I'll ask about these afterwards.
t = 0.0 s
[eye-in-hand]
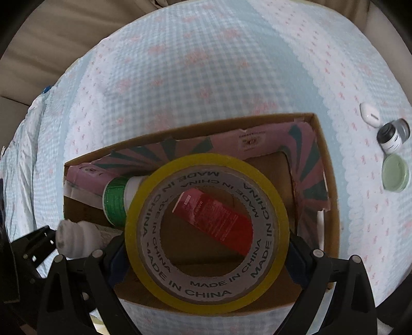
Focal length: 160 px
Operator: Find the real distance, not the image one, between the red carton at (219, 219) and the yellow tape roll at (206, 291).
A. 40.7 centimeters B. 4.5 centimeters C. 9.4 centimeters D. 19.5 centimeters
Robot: C
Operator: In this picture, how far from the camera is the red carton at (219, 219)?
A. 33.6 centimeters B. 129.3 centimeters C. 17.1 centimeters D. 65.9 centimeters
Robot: C
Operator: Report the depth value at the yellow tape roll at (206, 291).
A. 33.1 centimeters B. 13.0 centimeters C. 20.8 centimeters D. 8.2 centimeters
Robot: D
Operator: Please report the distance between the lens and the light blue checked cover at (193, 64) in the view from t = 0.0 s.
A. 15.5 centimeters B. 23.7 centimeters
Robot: B
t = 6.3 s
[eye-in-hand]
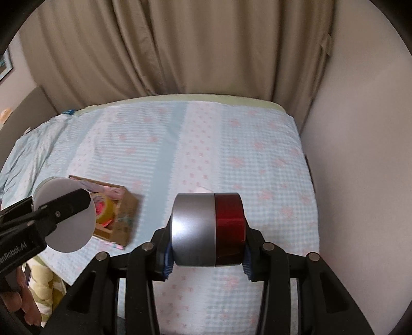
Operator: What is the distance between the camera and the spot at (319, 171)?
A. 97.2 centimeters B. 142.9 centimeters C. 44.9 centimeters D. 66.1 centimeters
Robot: D
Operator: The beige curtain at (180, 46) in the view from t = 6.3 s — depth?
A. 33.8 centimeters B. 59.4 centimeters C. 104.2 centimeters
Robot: B
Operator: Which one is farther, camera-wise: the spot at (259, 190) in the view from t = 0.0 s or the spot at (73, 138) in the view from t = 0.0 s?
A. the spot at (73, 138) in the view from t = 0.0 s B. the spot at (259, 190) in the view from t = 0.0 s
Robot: A
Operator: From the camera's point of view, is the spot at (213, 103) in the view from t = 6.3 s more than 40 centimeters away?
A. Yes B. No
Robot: A
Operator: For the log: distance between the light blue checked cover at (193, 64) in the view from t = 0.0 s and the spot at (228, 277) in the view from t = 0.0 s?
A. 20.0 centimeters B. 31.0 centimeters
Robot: B
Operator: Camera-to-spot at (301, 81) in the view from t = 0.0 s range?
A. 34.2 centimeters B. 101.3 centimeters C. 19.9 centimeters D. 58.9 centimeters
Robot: C
